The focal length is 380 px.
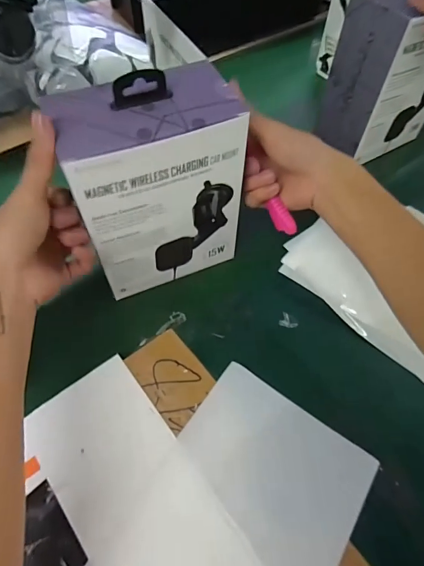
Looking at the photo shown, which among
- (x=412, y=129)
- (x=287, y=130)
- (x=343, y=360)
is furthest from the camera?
(x=412, y=129)

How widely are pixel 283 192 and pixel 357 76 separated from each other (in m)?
0.225

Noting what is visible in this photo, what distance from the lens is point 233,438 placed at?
1.131 ft

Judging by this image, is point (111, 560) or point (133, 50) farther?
point (133, 50)

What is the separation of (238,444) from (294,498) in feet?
0.210

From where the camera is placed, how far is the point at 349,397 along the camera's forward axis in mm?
373

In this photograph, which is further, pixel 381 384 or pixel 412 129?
pixel 412 129

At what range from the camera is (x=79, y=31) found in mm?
576

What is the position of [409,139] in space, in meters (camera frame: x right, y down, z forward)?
(0.308, -0.223, 0.589)

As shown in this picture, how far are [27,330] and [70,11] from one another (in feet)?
1.971

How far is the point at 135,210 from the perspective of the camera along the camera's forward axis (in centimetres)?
33.1

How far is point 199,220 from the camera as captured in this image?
38.0cm

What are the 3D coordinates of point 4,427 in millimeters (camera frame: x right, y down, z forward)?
(-124, 86, 226)

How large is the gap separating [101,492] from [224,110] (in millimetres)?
329

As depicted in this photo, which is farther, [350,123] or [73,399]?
[350,123]

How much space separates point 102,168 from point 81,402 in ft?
0.708

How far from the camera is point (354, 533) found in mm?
314

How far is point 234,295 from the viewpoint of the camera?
1.433 ft

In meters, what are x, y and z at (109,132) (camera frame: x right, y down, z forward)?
(-0.078, -0.114, 0.285)

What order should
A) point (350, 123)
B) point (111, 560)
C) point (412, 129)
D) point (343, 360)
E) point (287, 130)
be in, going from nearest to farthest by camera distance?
point (111, 560) < point (287, 130) < point (343, 360) < point (350, 123) < point (412, 129)

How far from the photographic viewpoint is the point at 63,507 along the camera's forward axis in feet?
1.023

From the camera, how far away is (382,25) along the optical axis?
1.376ft

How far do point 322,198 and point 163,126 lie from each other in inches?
6.49
